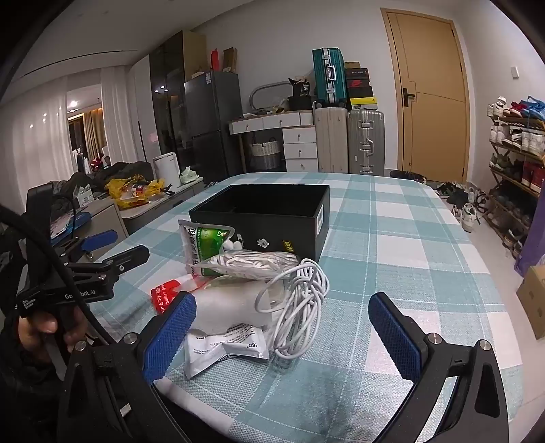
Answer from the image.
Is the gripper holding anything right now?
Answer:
No, its jaws are open and not gripping anything.
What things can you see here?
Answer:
I can see a black box, a bundle of pale cord, some shiny packets, suitcases, a wooden door, a shoe rack and a dark fridge.
The spot at (x=232, y=306) closer than the open black box at (x=273, y=217)? Answer yes or no.
Answer:
yes
Taking depth into account, what's the distance between the open black box at (x=273, y=217) and the spot at (x=232, y=306)?
Answer:
4.3 inches
What depth does the camera see the spot at (x=205, y=244) at?
Answer:
9.0 inches
Tell me how far into the scene point (x=375, y=75) sits, measured from the camera.
Answer:
63.0 inches
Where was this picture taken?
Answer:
Indoors, at a table with a checkered cloth.
